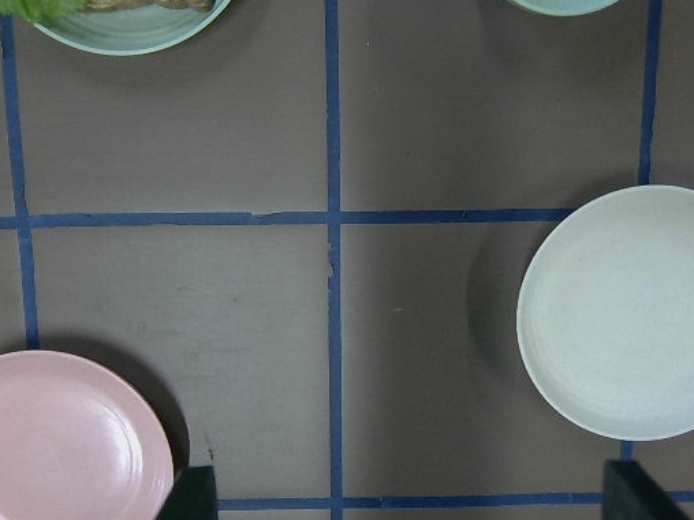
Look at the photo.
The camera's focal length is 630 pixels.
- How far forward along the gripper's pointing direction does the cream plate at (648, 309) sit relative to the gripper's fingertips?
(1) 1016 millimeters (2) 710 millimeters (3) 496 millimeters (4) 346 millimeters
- 4
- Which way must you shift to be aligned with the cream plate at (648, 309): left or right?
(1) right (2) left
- 1
